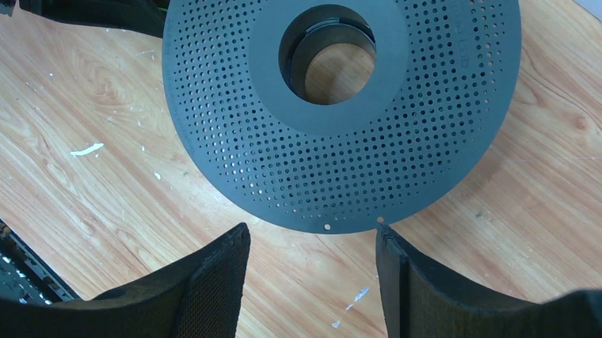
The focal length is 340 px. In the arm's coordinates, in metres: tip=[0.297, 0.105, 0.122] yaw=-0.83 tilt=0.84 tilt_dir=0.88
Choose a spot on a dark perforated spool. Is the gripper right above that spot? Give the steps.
Dark perforated spool: at (326, 168)
Spot straight below the gripper: (328, 220)
Offset right in the picture ~ -0.001 m
Offset up in the picture ~ 0.029 m
Picture right, in the arm's axes = (cos(yaw), sin(yaw)) = (cos(-0.83), sin(-0.83)) = (0.675, -0.738)
Picture up, in the arm's axes = (-sin(yaw), cos(yaw)) = (0.738, 0.675)
Move = offset right * picture right + offset up * picture up = -0.001 * (0.675, -0.738) + 0.029 * (0.738, 0.675) = (0.021, 0.020) m
New position = tip + move = (0.297, 0.105) + (0.021, 0.020) = (0.318, 0.125) m
Length of the move = sqrt(0.021**2 + 0.020**2) = 0.029 m
Lined up (within 0.02 m)? 0.029 >= 0.02, so no
